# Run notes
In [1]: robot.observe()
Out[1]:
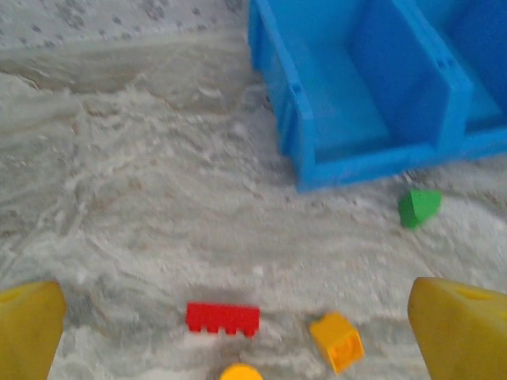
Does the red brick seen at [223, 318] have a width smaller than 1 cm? nope
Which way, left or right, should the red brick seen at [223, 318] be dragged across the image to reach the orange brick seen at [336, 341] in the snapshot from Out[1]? right
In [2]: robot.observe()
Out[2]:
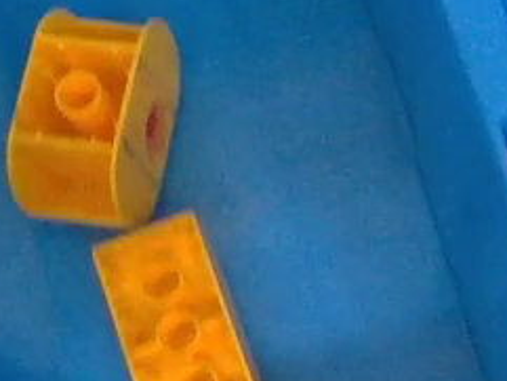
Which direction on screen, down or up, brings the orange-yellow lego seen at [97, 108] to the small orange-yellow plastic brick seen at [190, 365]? down
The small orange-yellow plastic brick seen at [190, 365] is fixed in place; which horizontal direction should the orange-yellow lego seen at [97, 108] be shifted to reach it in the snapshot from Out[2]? right
